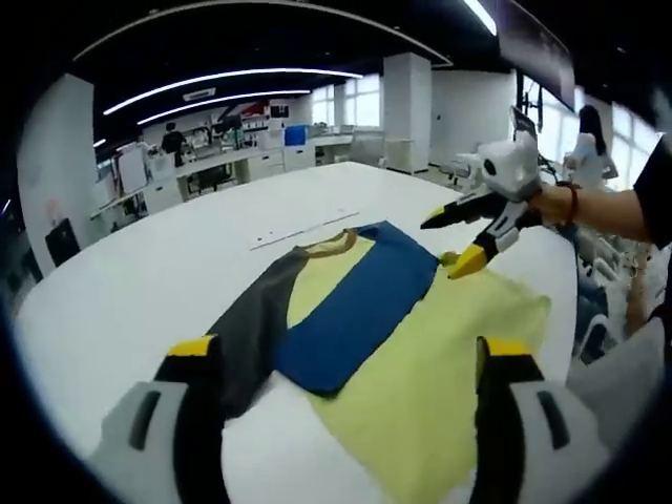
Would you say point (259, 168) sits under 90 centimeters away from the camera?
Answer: no
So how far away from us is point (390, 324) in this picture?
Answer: Depth: 26.9 centimeters.
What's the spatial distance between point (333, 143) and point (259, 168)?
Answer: It's about 110.3 centimeters.
